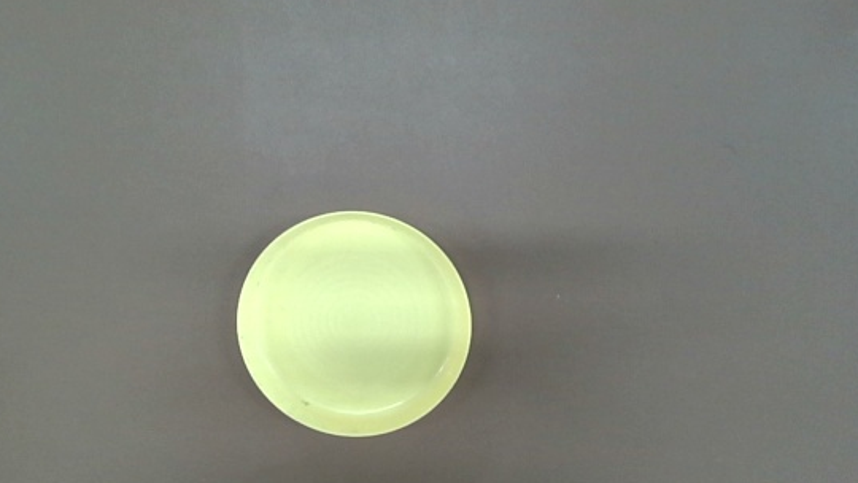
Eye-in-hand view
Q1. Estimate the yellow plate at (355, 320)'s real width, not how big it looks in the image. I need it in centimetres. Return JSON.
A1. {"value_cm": 18.4}

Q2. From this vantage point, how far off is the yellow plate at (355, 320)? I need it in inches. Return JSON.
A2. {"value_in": 19.7}

